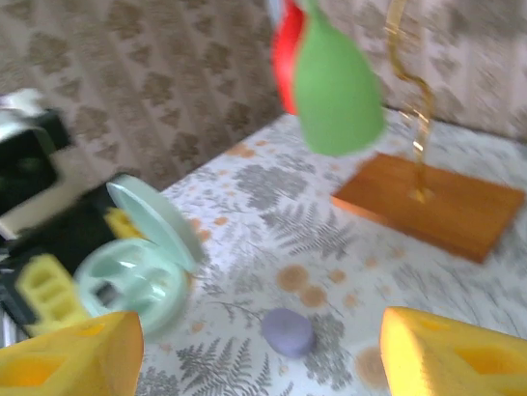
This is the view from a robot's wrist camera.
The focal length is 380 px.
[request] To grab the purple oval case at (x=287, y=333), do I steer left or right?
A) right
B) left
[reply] A) right
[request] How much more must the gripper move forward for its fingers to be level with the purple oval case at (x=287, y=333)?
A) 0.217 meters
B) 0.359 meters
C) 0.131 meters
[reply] A) 0.217 meters
